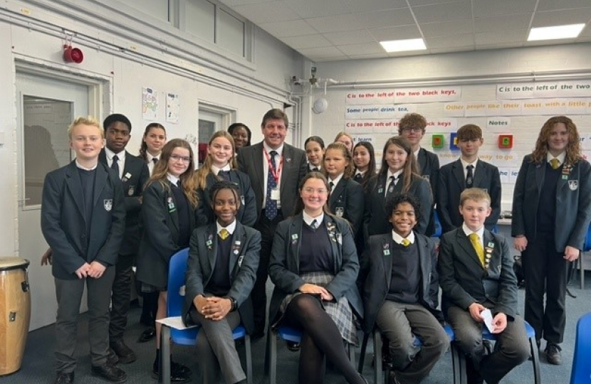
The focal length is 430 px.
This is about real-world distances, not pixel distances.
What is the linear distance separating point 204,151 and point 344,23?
217 centimetres

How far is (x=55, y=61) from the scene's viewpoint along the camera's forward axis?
3111 millimetres

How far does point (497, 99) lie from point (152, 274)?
522 centimetres

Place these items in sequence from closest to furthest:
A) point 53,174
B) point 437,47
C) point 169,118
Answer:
1. point 53,174
2. point 169,118
3. point 437,47

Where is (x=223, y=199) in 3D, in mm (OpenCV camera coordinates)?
(-411, 43, 2451)

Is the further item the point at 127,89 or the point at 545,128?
the point at 127,89

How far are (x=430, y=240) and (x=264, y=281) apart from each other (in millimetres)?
1185

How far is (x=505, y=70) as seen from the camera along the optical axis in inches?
227

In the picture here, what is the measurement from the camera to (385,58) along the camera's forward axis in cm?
634

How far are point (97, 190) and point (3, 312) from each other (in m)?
0.90

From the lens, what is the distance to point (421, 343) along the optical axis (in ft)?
7.31

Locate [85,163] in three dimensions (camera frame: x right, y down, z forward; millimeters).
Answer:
(-1200, -160, 2432)

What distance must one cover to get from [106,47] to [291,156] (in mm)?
1856

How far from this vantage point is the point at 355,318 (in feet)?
7.81

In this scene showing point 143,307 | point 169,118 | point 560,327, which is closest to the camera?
point 560,327

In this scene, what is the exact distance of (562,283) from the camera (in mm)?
2766

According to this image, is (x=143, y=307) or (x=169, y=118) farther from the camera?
(x=169, y=118)

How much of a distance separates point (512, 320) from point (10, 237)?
3198 mm

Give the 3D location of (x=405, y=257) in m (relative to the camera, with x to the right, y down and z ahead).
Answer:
(0.63, 0.37, 2.45)

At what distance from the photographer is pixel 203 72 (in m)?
4.66

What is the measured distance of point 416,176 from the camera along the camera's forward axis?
8.91 ft

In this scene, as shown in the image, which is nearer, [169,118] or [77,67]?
[77,67]

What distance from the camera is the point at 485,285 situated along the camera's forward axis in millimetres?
2418
